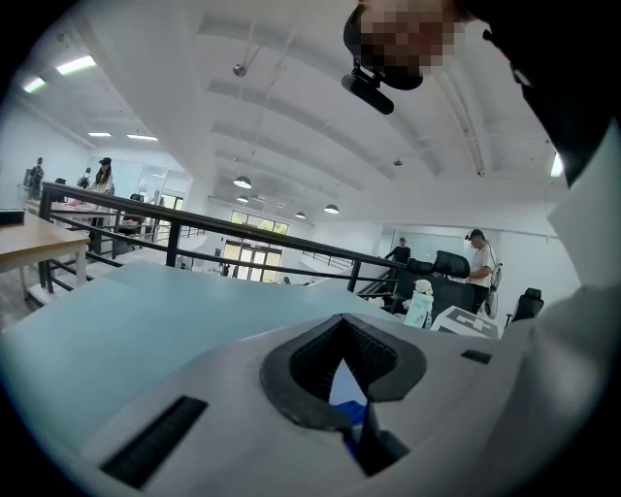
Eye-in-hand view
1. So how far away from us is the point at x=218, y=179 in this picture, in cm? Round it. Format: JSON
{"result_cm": 570}
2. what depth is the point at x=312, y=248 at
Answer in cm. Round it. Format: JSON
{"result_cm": 111}
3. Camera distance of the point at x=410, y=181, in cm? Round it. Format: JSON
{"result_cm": 407}
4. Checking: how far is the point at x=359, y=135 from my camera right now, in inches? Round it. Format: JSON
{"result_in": 121}
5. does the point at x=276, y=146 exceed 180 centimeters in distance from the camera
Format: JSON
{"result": true}
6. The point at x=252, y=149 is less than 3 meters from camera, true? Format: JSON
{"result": false}
